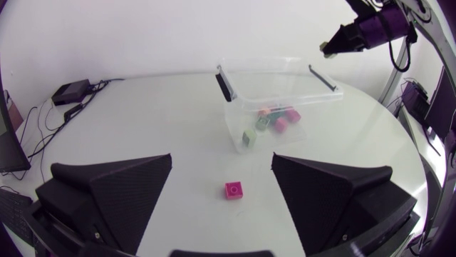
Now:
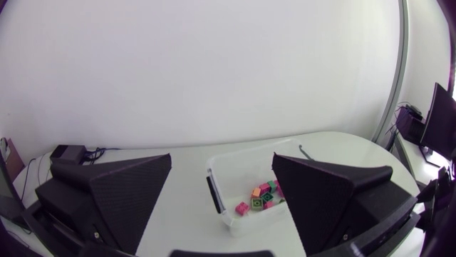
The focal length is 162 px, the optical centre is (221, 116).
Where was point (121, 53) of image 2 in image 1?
out of view
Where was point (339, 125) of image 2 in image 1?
[345, 78]
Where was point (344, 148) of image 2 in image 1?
[349, 97]
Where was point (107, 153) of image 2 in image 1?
[111, 84]
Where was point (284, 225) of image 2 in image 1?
[292, 149]
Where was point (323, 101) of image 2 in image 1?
hidden
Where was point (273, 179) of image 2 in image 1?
[280, 103]
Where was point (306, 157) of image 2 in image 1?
[315, 76]
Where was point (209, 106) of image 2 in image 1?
[218, 31]
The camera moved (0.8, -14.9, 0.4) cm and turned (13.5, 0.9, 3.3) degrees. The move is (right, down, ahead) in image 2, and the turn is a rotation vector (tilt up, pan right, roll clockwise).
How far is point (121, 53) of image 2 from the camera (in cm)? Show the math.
Same point in image 1: out of view, so can't triangulate
Depth by eye ≈ 47.9 cm
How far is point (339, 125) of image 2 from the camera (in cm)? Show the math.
Same point in image 1: (345, 78)
Lens distortion: too large to triangulate
Depth by eye ≈ 81.9 cm
